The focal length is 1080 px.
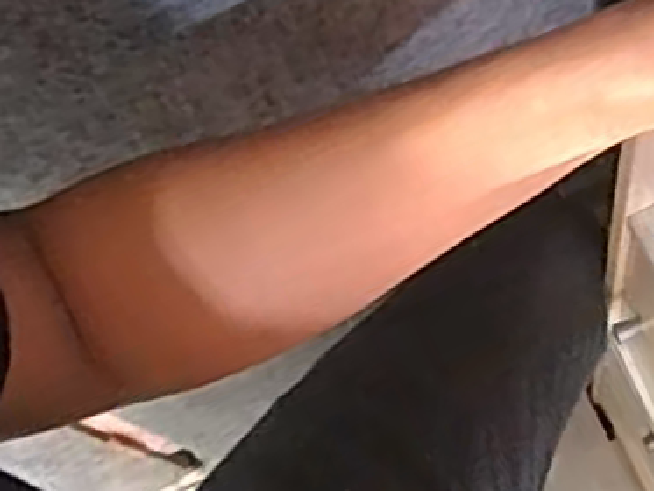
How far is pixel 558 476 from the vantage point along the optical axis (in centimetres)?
119.4

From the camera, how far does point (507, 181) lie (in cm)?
34.7

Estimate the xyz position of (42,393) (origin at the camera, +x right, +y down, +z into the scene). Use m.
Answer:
(-0.101, 0.055, 0.417)

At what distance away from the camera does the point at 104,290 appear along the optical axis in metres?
0.41

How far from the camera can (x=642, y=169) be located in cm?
59.2

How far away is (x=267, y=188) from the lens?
14.81 inches

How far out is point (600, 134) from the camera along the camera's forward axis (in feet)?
1.07

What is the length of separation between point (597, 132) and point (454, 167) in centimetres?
4.7

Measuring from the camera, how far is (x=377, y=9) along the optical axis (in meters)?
0.55

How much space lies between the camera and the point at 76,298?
41.5 cm

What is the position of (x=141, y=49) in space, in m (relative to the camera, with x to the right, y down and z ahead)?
(-0.078, -0.085, 0.505)

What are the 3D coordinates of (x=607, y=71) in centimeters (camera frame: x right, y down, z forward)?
(8.2, -5.1, 31.1)

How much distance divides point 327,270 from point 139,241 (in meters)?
0.07

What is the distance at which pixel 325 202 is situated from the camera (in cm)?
36.9

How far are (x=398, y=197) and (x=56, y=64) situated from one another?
0.665 ft
